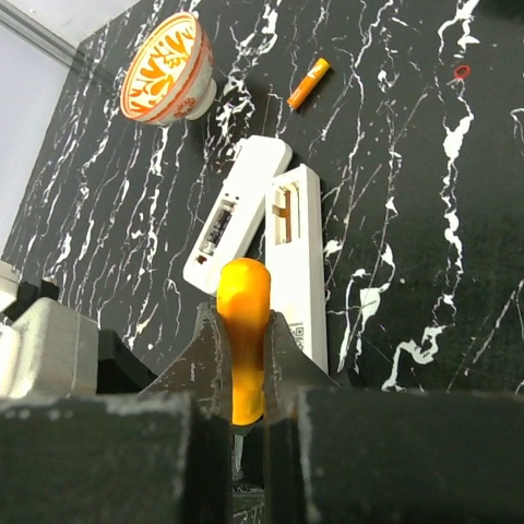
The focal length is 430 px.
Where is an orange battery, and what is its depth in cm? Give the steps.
Position in the image: (322, 66)
Edge pixels: (291, 105), (326, 60)
Apparent span = √((326 − 291)² + (105 − 60)²) = 57 px
True span ≈ 4.3 cm
Depth = focal length × true span ÷ apparent span = 430 × 4.3 ÷ 57 = 32.4 cm
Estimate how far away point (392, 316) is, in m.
0.245
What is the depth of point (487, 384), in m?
0.204
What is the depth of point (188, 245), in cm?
38.9
